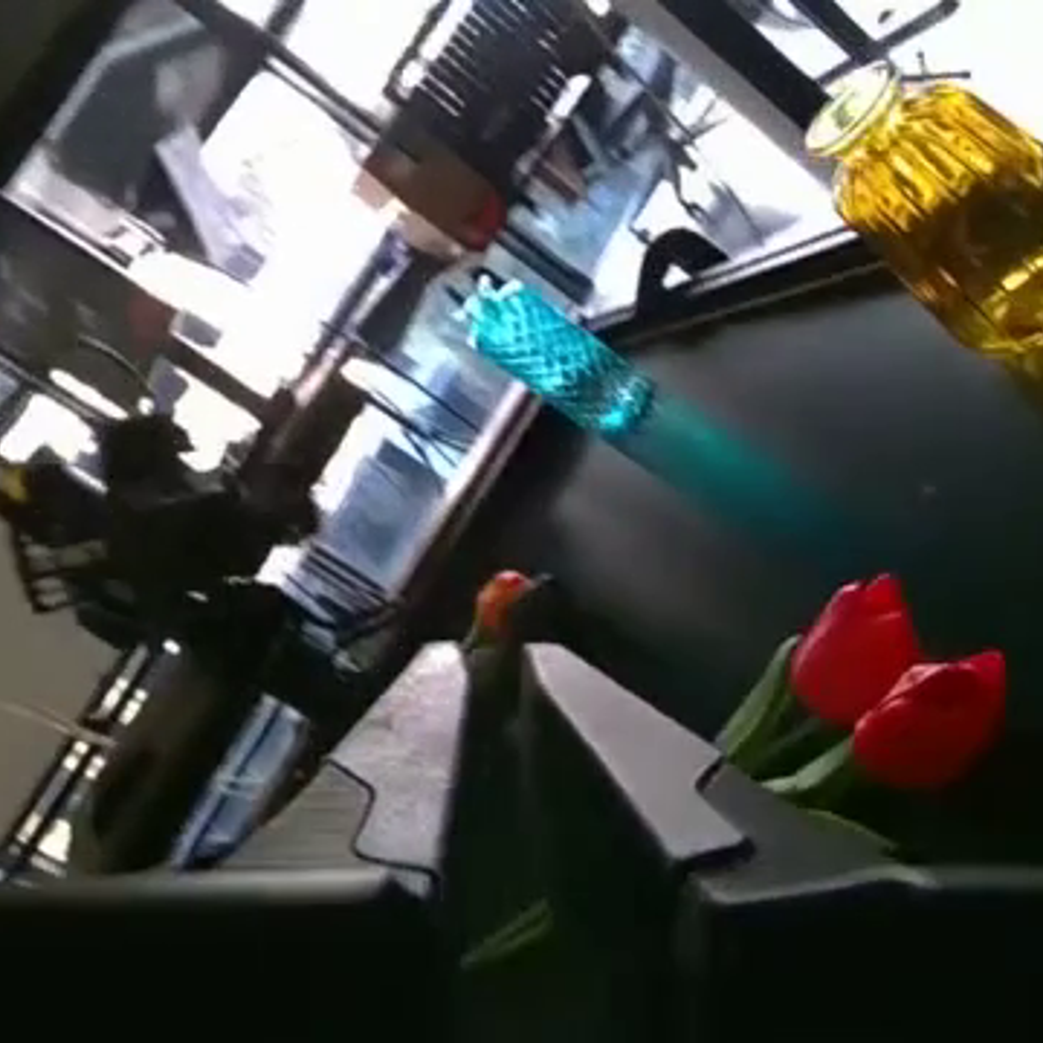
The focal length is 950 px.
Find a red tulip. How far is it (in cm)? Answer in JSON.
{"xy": [928, 728], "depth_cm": 25.4}
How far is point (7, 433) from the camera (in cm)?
340.4
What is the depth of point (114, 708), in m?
3.32
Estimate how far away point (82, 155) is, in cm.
334.7
